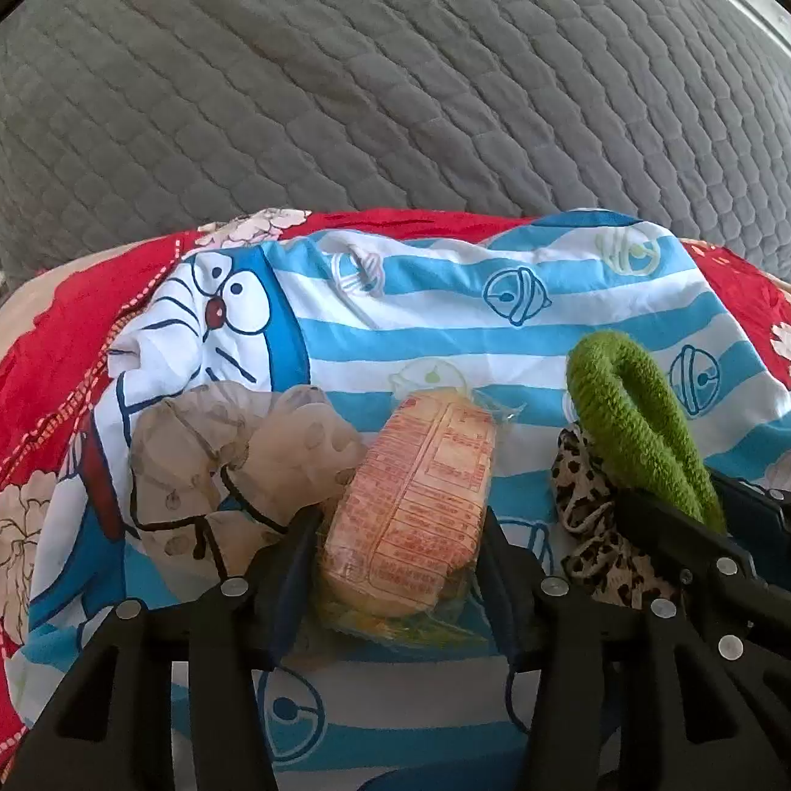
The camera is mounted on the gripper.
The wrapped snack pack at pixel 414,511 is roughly 0.039 m across.
